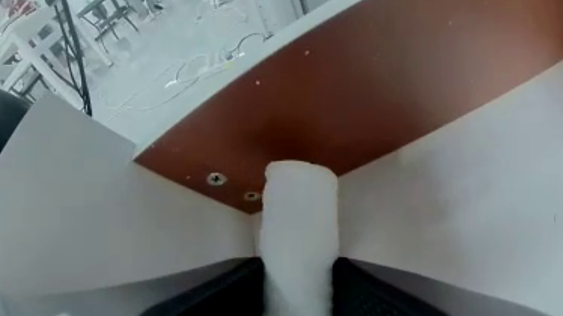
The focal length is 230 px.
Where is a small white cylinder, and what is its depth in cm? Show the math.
Pixel: (298, 218)
Endpoints: (262, 258), (336, 258)
Size in the image = 336 - 262 = 74 px
Real size ≈ 3.4 cm
Distance from the camera = focal length · real size / size in the image = 230 · 3.4 / 74 = 10.6 cm
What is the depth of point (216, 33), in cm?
110.5
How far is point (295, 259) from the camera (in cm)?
9.5
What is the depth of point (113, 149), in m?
0.096
